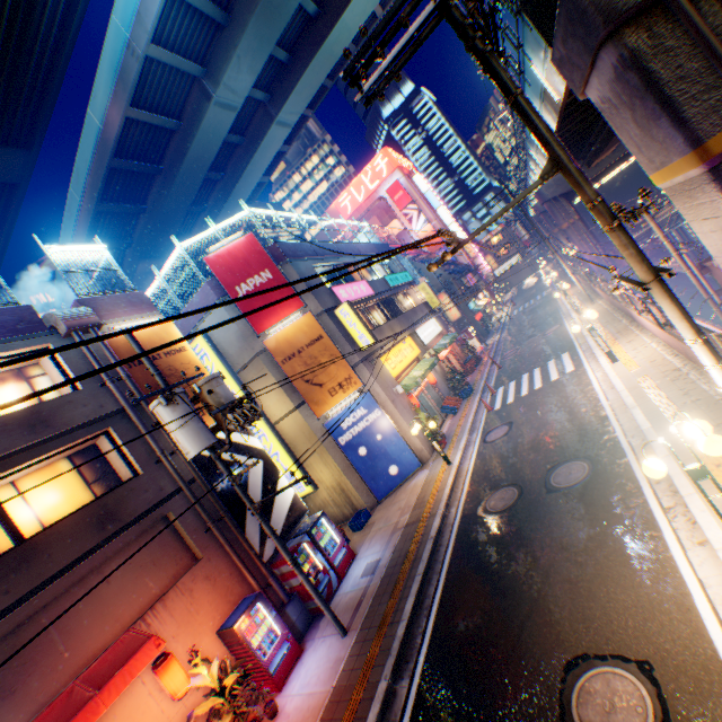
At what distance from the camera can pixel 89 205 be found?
24406mm

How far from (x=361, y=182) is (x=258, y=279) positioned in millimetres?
54246

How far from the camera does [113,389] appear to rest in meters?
10.8

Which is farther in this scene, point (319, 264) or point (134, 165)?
point (134, 165)

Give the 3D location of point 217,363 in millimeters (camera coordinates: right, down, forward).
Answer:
(-6848, 134, 17188)

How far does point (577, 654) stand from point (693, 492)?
3652 mm

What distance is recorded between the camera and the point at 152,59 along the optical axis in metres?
18.9

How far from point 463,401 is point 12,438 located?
20350mm

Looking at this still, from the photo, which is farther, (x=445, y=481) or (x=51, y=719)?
(x=445, y=481)

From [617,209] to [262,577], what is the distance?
41.5 feet

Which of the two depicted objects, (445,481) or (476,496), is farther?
(445,481)

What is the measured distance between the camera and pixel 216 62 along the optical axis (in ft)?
66.1

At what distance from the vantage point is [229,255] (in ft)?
54.8

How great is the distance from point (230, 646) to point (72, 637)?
364cm

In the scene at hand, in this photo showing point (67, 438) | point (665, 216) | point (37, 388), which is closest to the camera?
point (67, 438)

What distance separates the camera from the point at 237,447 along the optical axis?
12.9 meters

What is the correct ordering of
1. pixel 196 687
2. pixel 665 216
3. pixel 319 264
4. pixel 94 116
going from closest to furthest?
1. pixel 196 687
2. pixel 319 264
3. pixel 94 116
4. pixel 665 216

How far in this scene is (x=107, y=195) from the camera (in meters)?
24.4

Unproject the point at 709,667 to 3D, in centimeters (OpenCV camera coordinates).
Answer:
(445, 392, 462)

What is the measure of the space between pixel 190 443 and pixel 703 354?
959 centimetres

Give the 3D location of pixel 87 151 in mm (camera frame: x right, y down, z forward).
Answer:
(-17039, -13034, 22484)

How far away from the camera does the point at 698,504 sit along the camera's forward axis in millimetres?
6410

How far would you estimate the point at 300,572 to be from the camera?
959 centimetres
